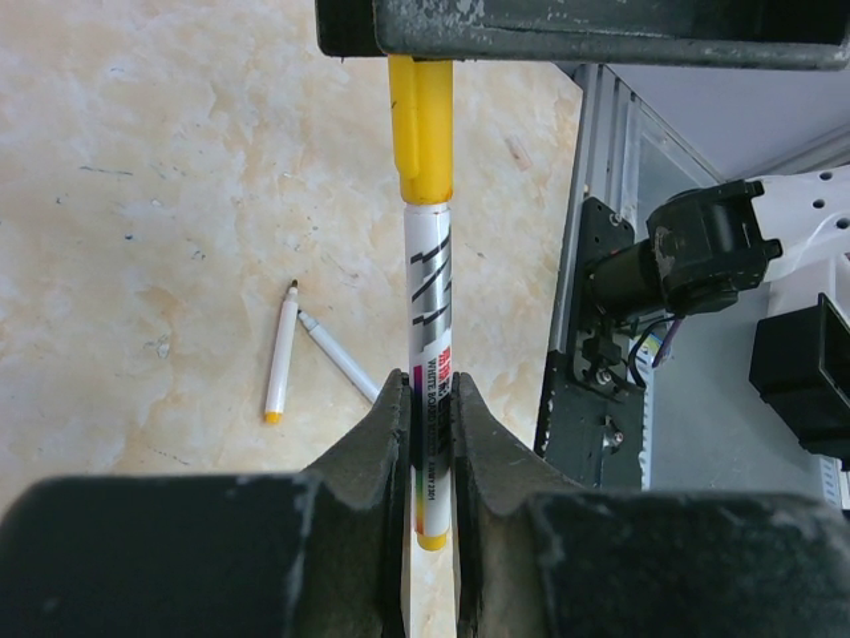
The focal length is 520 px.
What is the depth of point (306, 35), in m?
0.381
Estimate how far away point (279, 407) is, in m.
0.288
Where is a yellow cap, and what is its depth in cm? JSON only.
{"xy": [420, 85], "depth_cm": 9.3}
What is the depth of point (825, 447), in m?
0.619
